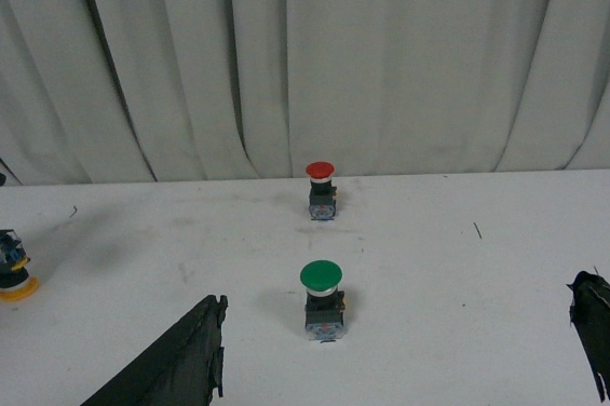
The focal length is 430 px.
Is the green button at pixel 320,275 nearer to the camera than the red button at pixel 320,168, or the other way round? green button
